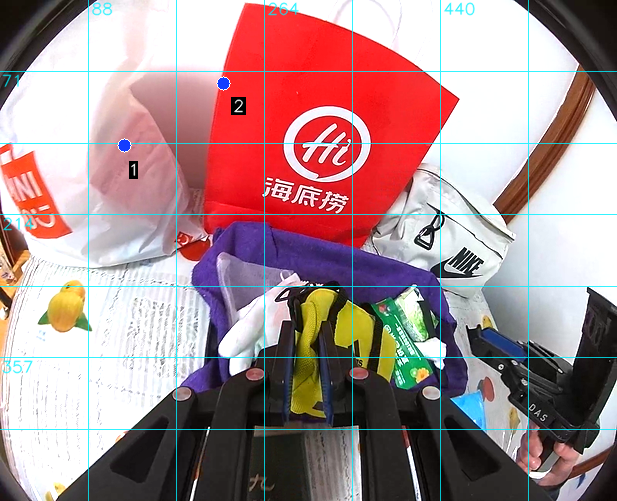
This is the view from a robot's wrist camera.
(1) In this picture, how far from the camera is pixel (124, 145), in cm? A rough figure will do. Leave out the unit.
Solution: 12
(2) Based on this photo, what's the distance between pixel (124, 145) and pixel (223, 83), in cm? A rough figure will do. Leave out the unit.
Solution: 10
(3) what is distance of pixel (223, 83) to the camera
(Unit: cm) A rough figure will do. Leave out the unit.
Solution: 15
